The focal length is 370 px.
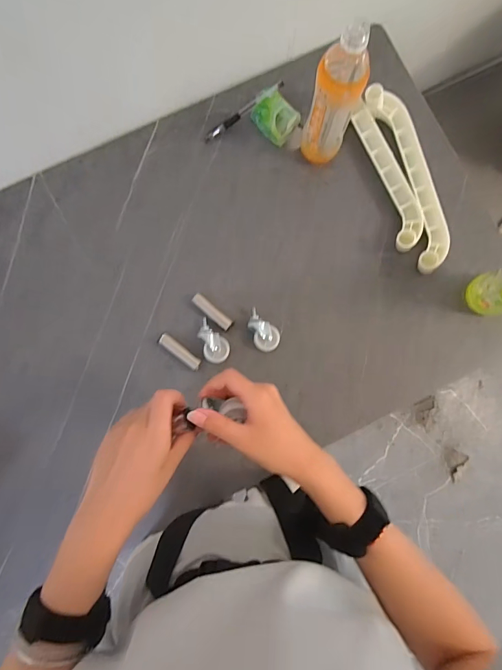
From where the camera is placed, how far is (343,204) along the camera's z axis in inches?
23.90

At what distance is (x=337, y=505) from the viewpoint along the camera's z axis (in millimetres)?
324

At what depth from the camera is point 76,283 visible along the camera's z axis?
590 mm

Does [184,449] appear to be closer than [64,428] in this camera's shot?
Yes

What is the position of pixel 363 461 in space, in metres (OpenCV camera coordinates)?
(0.390, 0.435, 1.274)

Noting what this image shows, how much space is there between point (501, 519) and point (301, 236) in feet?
4.169

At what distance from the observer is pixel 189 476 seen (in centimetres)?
56.6

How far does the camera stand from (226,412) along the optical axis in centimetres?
34.6

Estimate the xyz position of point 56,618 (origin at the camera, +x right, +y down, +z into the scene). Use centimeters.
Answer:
(-14.9, 21.7, 28.1)

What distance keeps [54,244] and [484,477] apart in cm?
146.2

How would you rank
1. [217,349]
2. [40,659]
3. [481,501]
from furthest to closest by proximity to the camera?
[481,501] > [217,349] > [40,659]

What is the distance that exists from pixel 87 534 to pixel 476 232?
65.5cm

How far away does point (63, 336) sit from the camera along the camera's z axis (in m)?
0.581

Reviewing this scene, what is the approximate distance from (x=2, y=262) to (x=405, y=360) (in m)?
0.657

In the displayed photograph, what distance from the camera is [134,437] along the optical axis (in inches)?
12.48

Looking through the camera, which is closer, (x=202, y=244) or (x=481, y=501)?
(x=202, y=244)

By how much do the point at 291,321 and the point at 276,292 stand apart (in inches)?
2.03

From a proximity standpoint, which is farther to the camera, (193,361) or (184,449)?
(193,361)

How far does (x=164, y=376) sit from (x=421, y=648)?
0.432 m

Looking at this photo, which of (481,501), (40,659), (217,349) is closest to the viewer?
(40,659)

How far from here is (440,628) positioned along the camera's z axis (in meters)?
0.304

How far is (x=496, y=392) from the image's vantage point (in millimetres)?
1275

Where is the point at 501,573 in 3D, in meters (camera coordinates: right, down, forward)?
(0.824, 0.787, 1.214)
